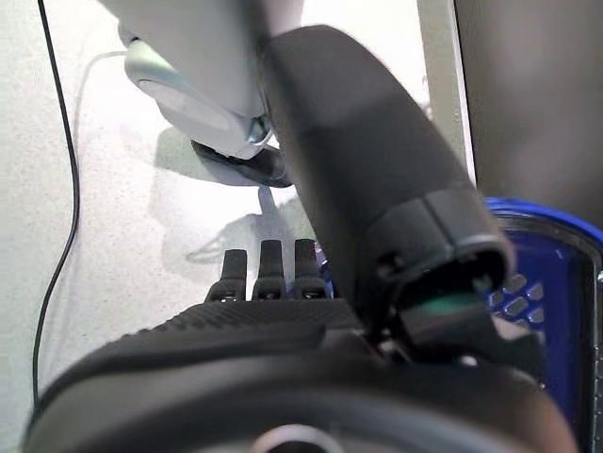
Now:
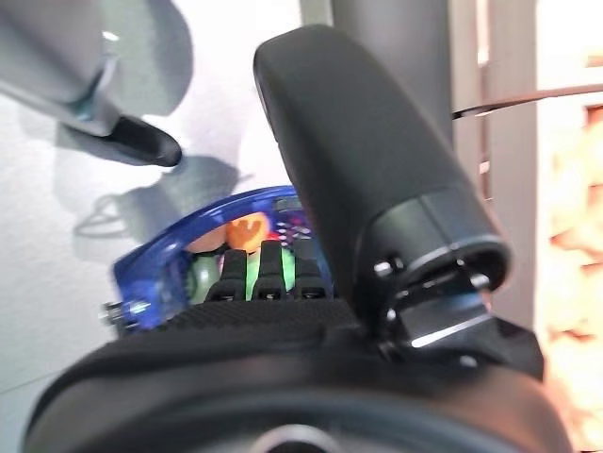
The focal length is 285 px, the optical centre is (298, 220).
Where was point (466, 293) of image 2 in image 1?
on the gripper
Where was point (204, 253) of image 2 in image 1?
hidden
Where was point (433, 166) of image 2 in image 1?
on the gripper
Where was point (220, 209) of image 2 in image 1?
hidden
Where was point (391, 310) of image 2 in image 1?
on the gripper
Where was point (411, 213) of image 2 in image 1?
moved
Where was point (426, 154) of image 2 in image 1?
on the gripper
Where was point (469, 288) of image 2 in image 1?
on the gripper
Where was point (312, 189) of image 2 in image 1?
on the gripper
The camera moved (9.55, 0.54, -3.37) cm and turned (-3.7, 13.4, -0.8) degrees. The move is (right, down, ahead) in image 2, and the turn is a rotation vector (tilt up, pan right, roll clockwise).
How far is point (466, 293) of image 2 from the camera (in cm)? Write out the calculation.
Same point in image 1: it moves with the camera, so can't triangulate
Estimated depth ≈ 5.4 cm
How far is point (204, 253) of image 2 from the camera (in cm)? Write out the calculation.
Same point in image 1: hidden, so can't triangulate
Estimated depth ≈ 48.8 cm
